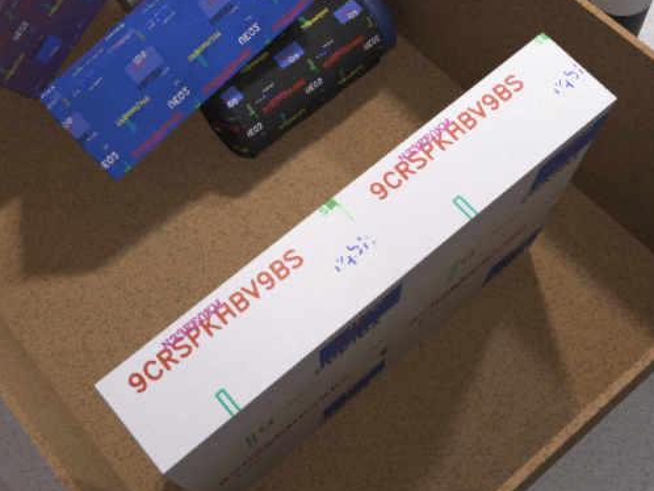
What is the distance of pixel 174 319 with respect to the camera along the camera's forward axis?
0.632 metres

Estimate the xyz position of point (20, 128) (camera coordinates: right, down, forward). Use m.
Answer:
(-0.253, -0.097, 0.714)

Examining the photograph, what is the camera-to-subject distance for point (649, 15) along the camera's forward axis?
725 mm

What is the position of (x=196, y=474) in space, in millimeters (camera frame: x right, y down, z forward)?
(-65, 114, 424)

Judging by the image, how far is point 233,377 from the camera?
391 mm

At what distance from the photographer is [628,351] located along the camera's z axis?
0.600 metres

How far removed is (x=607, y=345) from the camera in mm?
602

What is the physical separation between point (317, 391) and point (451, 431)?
14.3 centimetres

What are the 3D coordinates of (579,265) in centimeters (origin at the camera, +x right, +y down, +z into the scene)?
(18.3, 1.5, 63.0)

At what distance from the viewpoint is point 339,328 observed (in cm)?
40.1

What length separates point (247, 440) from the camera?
448 millimetres

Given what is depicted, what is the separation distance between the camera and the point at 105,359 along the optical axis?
62.2 cm

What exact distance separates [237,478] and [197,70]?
0.915 ft

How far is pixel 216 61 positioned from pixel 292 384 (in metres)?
0.277

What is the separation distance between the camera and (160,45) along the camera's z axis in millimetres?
588
